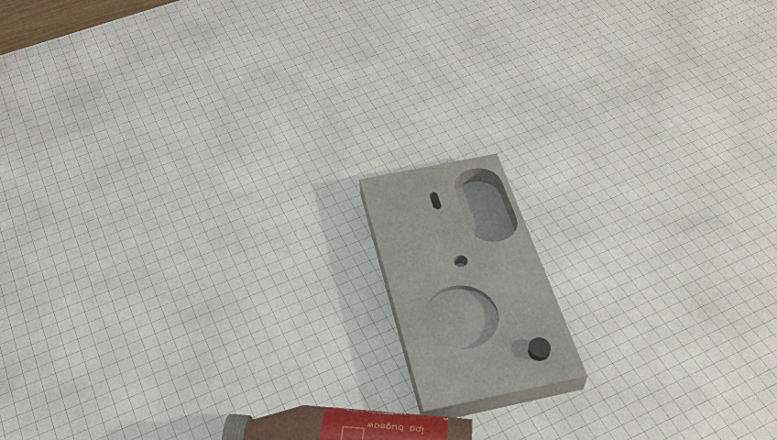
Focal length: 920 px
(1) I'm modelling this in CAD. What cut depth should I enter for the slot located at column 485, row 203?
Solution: 16 millimeters
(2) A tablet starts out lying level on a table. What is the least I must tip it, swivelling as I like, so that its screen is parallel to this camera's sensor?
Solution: 38°
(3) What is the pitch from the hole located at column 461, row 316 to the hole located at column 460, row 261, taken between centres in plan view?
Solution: 48 millimeters
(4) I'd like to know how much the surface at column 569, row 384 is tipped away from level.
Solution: 89°
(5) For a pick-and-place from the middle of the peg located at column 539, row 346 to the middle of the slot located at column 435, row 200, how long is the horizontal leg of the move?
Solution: 150 millimeters
